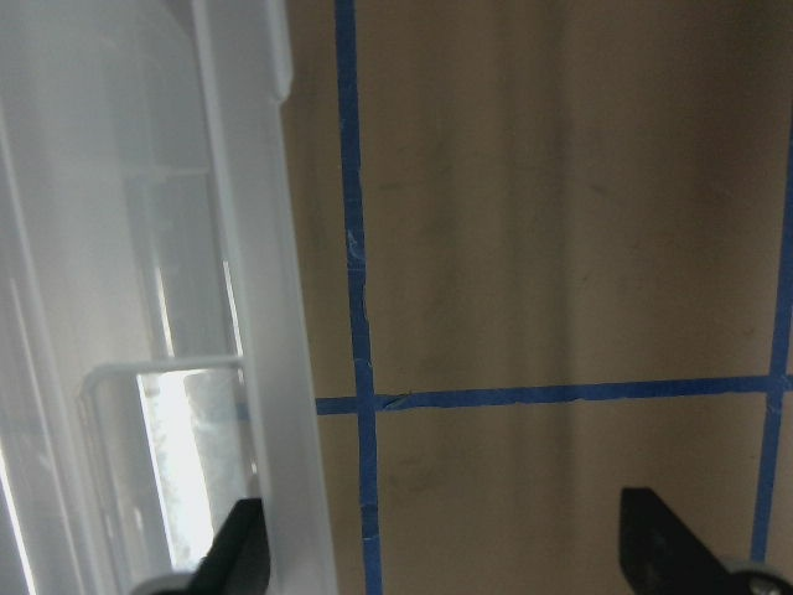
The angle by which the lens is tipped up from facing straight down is 12 deg.
